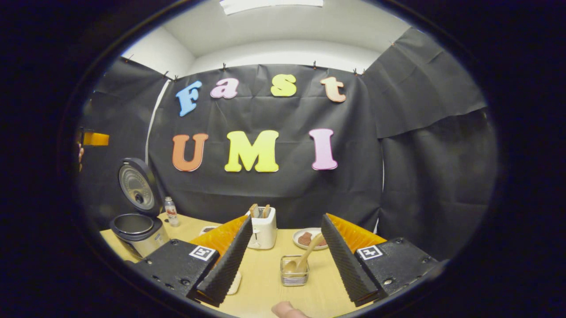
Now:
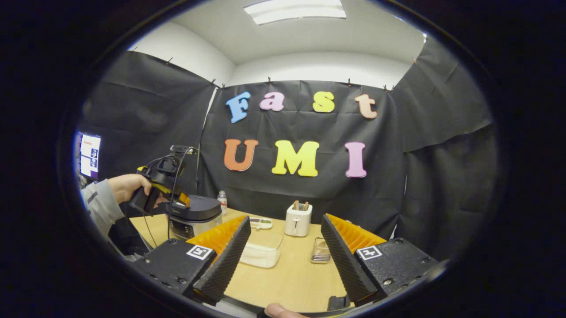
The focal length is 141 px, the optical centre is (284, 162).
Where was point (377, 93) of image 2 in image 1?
[346, 76]
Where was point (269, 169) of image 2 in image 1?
[222, 167]
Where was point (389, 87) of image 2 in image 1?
[359, 71]
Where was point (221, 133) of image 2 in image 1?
[170, 129]
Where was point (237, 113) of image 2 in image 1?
[187, 105]
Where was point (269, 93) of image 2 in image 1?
[222, 80]
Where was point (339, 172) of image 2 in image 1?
[305, 165]
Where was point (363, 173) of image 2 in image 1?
[333, 164]
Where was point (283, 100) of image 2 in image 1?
[237, 86]
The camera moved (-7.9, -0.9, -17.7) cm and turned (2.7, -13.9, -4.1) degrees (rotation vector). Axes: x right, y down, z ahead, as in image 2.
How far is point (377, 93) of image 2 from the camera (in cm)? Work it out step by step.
Same point in image 1: (346, 76)
Lens distortion: too large to triangulate
Estimated depth ~ 102.9 cm
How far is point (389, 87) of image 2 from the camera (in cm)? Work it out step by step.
Same point in image 1: (359, 71)
Lens distortion: too large to triangulate
Estimated depth ~ 104.5 cm
